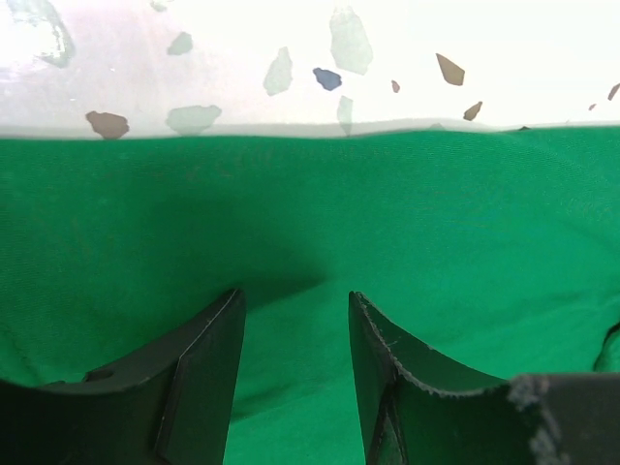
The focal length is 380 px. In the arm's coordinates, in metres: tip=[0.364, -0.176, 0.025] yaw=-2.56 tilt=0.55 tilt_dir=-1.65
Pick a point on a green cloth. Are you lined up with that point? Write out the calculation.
Green cloth: pixel (480, 237)
Spot straight below the gripper: (288, 286)
Offset right in the picture ≈ 0.105 m
Offset up in the picture ≈ 0.004 m
Picture right, in the arm's axes = (cos(yaw), sin(yaw)) = (cos(-2.56), sin(-2.56)) = (-0.836, -0.549)
Picture up, in the arm's axes = (-sin(yaw), cos(yaw)) = (0.549, -0.836)
Move = offset right * picture right + offset up * picture up = 0.105 * (-0.836, -0.549) + 0.004 * (0.549, -0.836) = (-0.086, -0.061) m
Goal = tip + move = (0.364, -0.176) + (-0.086, -0.061) = (0.278, -0.237) m
Distance to move = sqrt((-0.086)^2 + (-0.061)^2) = 0.105 m
Lined up (within 0.02 m)? 0.105 >= 0.02, so no
